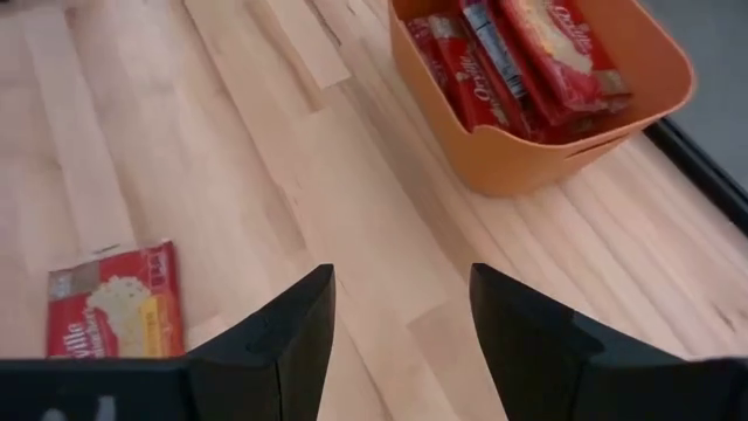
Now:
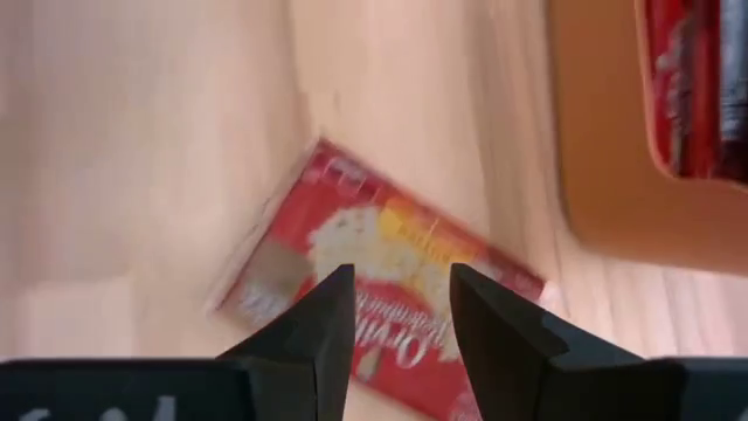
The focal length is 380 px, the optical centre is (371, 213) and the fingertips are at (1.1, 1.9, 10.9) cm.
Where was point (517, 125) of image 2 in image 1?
[412, 147]
